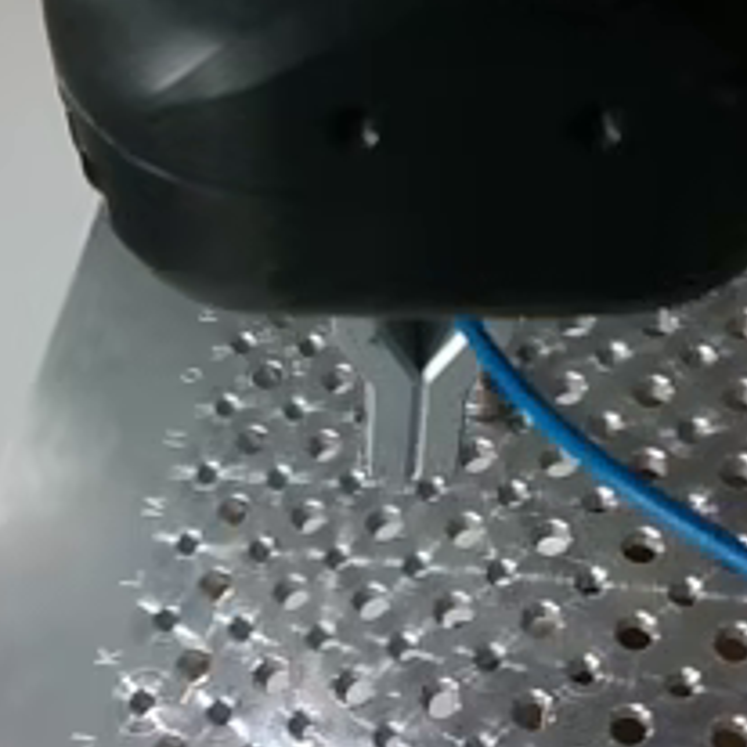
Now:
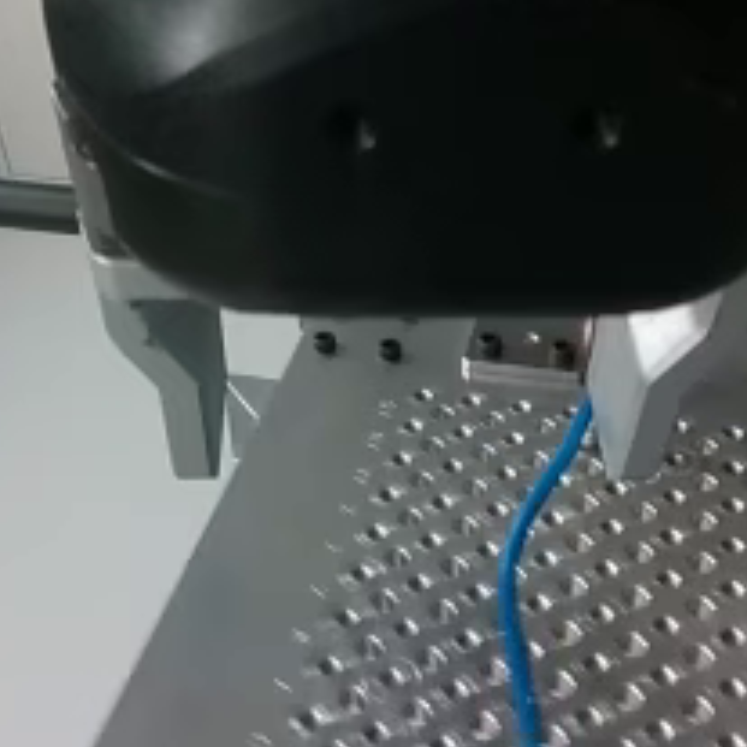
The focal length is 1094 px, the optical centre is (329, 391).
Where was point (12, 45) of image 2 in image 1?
out of view
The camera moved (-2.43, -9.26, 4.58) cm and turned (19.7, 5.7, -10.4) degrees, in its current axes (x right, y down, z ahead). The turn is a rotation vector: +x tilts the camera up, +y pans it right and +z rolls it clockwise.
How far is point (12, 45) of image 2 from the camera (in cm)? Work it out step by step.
Same point in image 1: out of view, so can't triangulate
Depth ~ 185.9 cm
